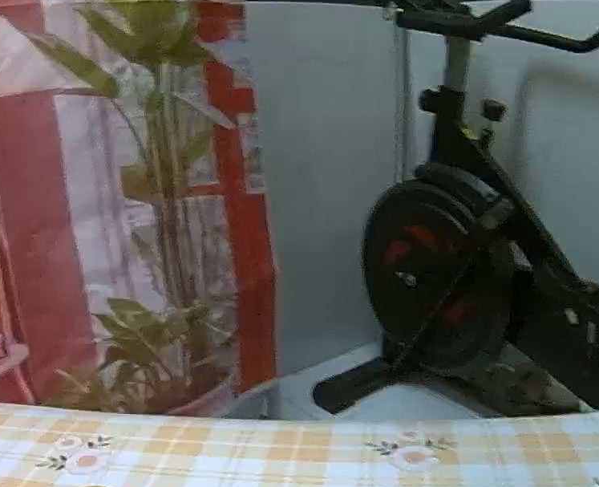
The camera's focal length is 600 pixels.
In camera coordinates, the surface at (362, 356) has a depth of 168 centimetres.
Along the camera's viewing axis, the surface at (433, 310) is 139 centimetres out.
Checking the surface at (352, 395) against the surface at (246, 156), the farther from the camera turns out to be the surface at (352, 395).
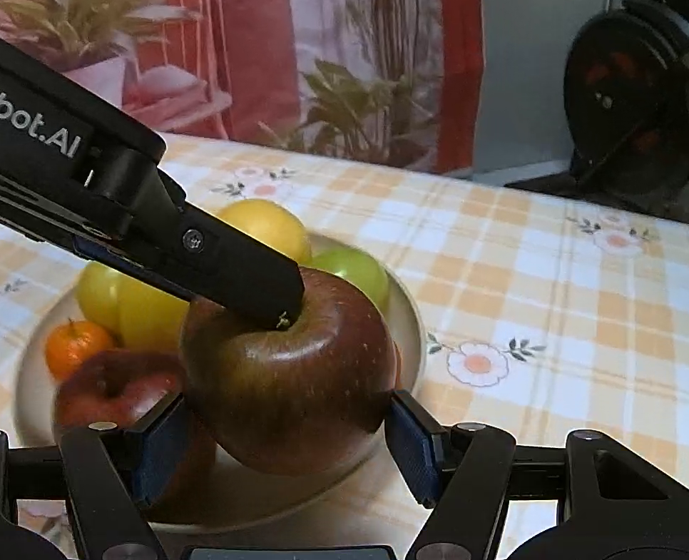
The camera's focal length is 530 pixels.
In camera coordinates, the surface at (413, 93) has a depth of 90 centimetres.
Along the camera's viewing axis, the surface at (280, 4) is 70 centimetres out.
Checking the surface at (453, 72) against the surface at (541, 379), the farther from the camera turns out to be the surface at (453, 72).
